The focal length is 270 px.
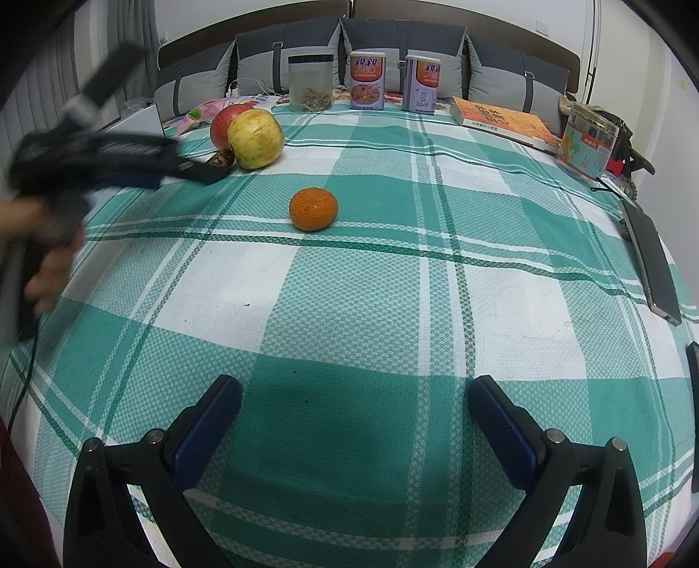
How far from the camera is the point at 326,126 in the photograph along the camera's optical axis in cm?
32.7

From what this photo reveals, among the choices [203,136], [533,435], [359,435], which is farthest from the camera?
[203,136]

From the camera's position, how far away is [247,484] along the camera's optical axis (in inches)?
3.27

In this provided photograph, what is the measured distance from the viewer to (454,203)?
19.9cm

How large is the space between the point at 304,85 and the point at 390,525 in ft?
1.874

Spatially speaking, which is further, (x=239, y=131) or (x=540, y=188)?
(x=540, y=188)

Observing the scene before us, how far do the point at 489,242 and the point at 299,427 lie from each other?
0.544ft

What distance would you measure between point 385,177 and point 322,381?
7.38 inches

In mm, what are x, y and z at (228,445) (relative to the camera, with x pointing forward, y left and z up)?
(93, 52, -61)

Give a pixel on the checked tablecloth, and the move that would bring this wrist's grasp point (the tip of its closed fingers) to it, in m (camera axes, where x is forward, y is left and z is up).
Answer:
(393, 306), offset (0.007, -0.020, 0.034)

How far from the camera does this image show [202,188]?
0.737ft

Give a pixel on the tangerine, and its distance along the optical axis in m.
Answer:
(313, 209), 0.160 m

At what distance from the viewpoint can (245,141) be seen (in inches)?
8.04

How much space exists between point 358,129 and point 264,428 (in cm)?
36.9

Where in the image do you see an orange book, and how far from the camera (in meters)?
(503, 120), 0.360 meters

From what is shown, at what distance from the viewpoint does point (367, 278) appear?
5.85 inches

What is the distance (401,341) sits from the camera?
12.4cm

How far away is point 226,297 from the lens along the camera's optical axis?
14.1cm

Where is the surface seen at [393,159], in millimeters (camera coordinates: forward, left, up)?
(250, -42, 146)

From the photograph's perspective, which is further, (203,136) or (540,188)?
(203,136)

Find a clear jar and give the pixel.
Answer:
(311, 83)
